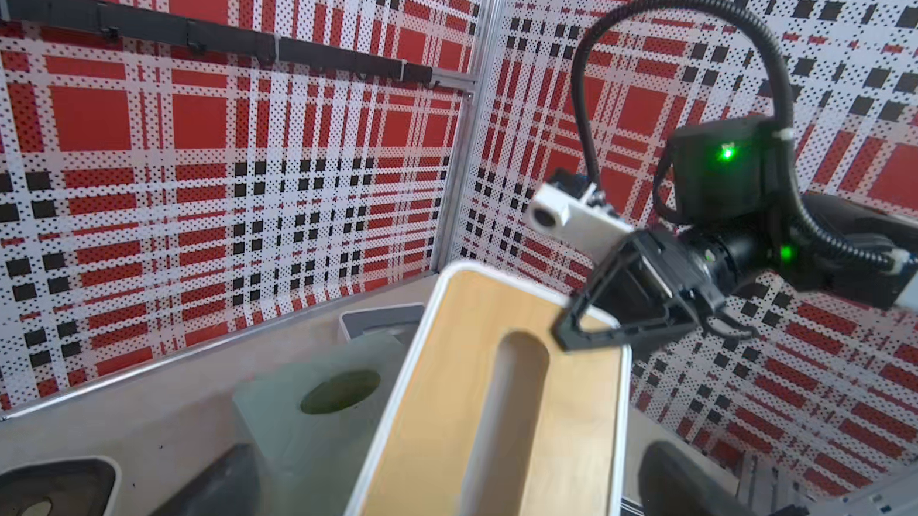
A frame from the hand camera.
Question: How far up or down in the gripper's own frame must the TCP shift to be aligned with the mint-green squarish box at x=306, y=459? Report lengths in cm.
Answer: down: 19.0

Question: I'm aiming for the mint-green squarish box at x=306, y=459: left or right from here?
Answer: left

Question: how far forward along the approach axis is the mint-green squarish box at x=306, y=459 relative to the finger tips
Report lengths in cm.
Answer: 13.9

